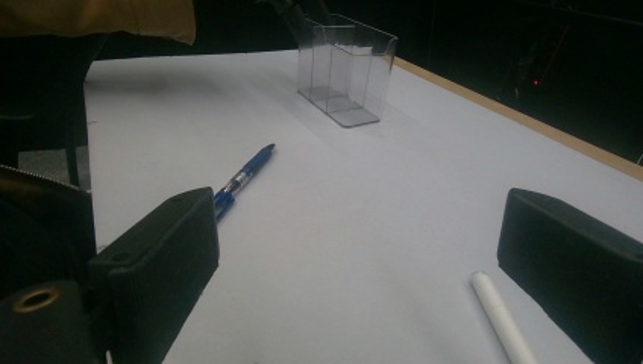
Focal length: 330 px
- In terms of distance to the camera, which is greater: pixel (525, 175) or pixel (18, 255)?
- Pixel (525, 175)
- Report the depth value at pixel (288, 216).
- Approx. 26.1 cm
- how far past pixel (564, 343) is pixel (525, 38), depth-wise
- Approx. 147.1 cm
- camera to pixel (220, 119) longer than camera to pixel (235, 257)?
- Yes
